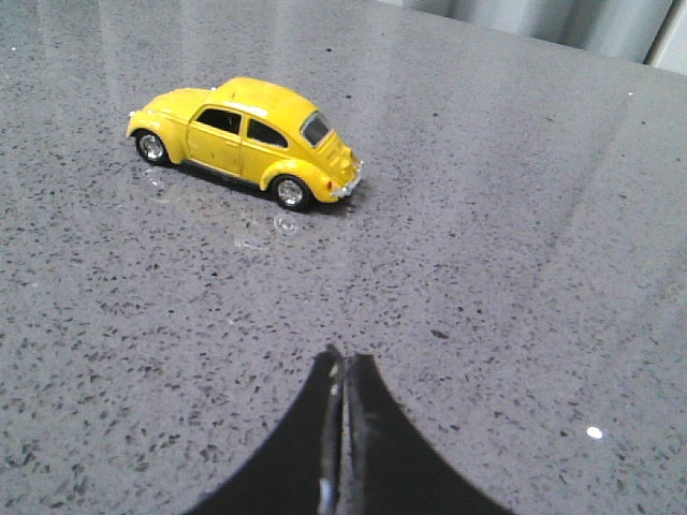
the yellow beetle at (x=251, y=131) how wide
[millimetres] approximately 46 millimetres
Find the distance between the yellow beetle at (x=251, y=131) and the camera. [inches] approximately 8.9 inches
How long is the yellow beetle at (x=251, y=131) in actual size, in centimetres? approximately 10.1 centimetres
